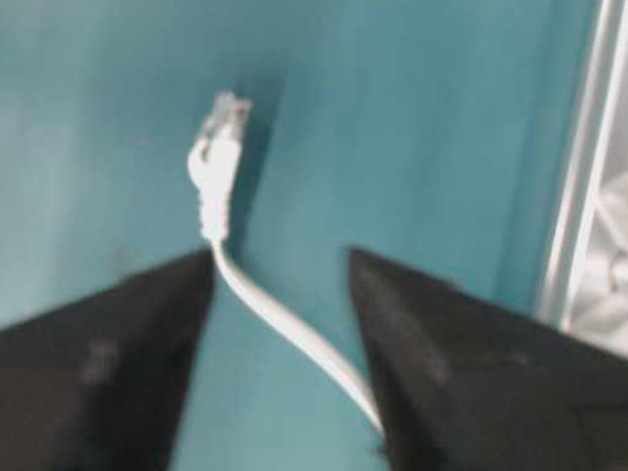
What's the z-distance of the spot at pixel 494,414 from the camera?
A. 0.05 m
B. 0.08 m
B
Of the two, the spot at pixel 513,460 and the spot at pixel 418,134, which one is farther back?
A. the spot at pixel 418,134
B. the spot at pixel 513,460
A
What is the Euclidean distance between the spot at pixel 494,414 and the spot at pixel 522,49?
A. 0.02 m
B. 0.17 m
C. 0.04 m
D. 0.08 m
B
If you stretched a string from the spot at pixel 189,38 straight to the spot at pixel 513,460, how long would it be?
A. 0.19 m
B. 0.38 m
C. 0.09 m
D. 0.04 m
A
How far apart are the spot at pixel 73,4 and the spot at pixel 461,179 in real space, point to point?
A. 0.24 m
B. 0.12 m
B
